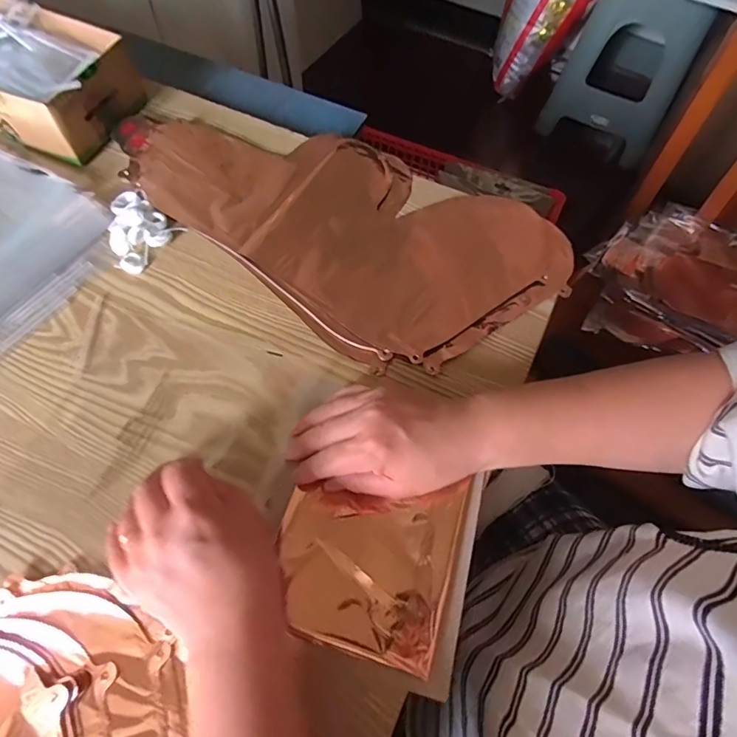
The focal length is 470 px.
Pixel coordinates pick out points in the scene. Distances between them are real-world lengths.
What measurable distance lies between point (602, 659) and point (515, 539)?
25.5 cm

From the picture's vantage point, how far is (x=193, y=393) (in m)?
0.393

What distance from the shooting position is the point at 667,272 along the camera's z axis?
744mm

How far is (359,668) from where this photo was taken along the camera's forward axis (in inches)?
11.70

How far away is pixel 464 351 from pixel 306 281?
0.160 metres

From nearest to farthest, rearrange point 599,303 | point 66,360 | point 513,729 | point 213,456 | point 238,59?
point 513,729, point 213,456, point 66,360, point 599,303, point 238,59

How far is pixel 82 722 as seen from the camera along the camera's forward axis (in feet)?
0.955

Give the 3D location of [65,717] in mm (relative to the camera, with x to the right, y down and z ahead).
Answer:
(-187, 216, 289)

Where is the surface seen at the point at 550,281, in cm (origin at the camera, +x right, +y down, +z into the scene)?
(17.4, -8.3, 44.6)

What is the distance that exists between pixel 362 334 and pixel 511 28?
76.52 inches

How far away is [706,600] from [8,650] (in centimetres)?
41.0

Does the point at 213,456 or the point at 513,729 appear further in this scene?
the point at 213,456

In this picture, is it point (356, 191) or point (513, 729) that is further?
point (356, 191)

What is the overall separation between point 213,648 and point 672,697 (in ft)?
0.743

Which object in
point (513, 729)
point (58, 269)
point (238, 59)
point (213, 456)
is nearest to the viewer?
point (513, 729)

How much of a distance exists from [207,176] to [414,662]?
47.4 cm

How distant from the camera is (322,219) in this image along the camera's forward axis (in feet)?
1.543

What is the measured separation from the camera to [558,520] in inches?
20.68

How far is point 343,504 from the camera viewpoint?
347mm

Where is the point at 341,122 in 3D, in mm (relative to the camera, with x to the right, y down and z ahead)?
(-34, -309, 587)

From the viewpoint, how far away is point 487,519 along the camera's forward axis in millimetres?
538

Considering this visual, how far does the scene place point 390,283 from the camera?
0.442 metres
